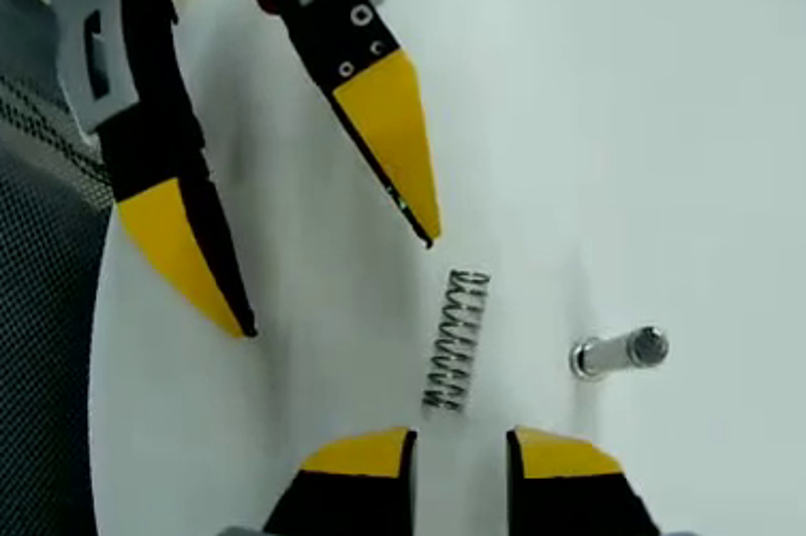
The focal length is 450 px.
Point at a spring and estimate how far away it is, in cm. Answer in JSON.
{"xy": [467, 289], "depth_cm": 17.1}
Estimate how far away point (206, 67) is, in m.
0.213
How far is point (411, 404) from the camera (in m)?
0.157
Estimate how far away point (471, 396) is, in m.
0.158
